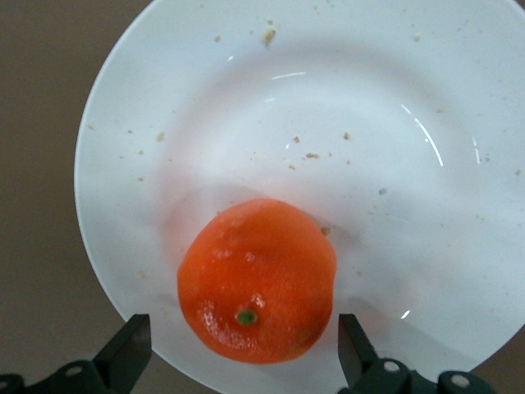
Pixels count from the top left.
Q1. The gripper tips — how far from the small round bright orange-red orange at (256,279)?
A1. The fingertips are 49 mm from the small round bright orange-red orange at (256,279).

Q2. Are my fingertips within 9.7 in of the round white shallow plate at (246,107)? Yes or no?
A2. yes

